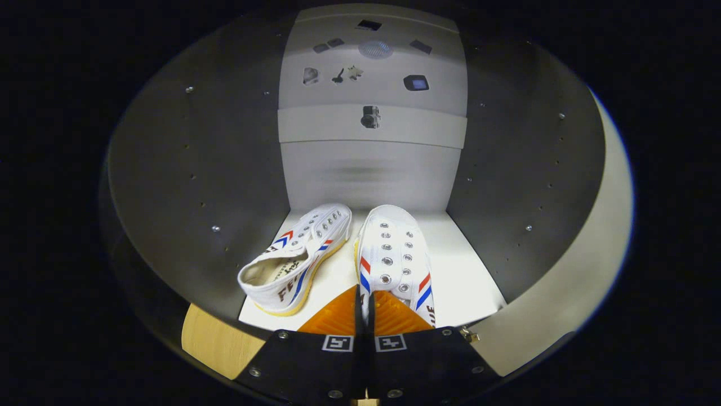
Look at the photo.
Guess how far point column 488, row 260 is from the lens. No need to be exact. Spell it out.
Answer: twenty-three centimetres
Compare the depth of point column 505, row 177 and point column 342, row 312; which is closer to the camera?
Answer: point column 342, row 312
Point column 321, row 159 is how far from the camera? No need to be exact. Spell it out.
Answer: thirty-one centimetres
how far point column 342, row 312 from point column 488, row 260
No need to be exact. Spell it out.
Answer: twenty-four centimetres
What's the range from the camera to point column 449, row 255? No need to be exact. Spell it out.
Answer: twenty-six centimetres
distance camera point column 469, row 103
No need to be exact. Spell it out.
Answer: twenty-five centimetres
